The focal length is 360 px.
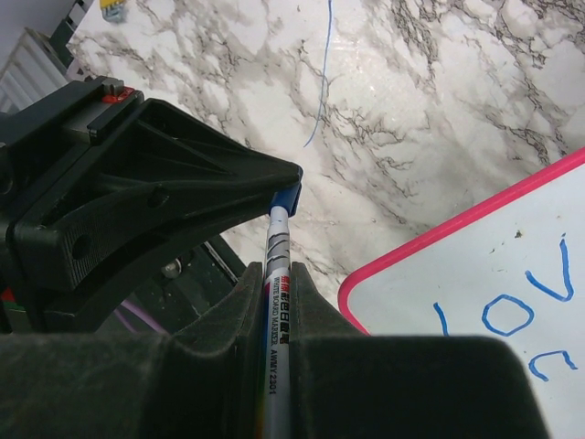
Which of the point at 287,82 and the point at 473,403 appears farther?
the point at 287,82

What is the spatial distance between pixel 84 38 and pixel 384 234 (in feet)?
1.486

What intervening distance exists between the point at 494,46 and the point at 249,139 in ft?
0.842

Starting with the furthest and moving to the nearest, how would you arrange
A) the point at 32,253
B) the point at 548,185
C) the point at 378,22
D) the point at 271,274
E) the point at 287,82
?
the point at 287,82 → the point at 378,22 → the point at 548,185 → the point at 271,274 → the point at 32,253

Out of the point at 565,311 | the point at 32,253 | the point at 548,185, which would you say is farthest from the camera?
the point at 565,311

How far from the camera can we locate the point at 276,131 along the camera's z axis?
397 millimetres

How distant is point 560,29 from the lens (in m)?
0.305

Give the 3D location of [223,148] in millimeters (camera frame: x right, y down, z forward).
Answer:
(-36, -36, 179)

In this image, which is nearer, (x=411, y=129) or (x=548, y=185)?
(x=548, y=185)

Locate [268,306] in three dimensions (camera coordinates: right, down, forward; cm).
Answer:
(-0.8, 2.7, 11.4)

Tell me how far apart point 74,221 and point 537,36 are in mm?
383

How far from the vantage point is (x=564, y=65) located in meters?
0.308

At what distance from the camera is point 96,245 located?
0.369ft

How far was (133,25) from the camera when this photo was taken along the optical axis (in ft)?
1.430

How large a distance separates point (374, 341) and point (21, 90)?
25.48 inches

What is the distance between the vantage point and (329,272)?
398mm

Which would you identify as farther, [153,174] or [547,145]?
[547,145]

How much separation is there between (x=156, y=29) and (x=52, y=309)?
1.366ft

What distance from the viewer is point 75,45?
46.7 cm

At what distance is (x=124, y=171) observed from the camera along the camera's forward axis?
0.144m

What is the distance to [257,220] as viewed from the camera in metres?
0.418

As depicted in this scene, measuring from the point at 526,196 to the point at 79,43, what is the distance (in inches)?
21.13

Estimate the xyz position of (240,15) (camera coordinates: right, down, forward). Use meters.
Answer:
(-0.060, -0.227, 0.392)
